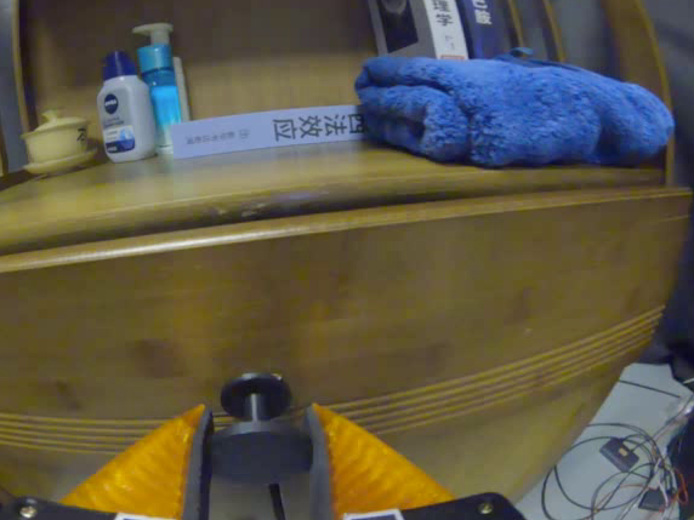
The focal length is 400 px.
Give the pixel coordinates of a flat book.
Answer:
[271,132]

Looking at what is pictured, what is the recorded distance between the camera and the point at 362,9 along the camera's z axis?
411mm

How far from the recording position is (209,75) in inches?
15.86

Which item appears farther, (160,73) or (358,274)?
(160,73)

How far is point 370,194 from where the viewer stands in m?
0.145

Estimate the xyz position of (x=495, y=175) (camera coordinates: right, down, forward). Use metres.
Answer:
(0.065, -0.041, 0.159)

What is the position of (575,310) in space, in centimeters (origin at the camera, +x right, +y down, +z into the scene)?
(12.3, 2.9, 18.3)

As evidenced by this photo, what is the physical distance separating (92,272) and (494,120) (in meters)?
0.167

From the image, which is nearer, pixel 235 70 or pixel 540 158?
pixel 540 158

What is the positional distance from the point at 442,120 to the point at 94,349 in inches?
7.04

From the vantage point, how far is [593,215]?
164 millimetres

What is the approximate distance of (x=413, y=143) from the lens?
20.2 cm

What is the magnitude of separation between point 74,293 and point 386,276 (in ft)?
0.367

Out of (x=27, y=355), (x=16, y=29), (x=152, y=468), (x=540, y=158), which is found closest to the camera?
(x=152, y=468)

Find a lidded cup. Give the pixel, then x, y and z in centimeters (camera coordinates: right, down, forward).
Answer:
(58,140), at (-28.6, -14.7, 31.0)

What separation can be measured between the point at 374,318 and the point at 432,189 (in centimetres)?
6.1

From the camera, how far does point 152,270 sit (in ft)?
0.391

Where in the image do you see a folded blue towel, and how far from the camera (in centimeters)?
(513, 112), 14.8 centimeters

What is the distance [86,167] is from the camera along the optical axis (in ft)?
1.161

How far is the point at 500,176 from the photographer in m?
0.159
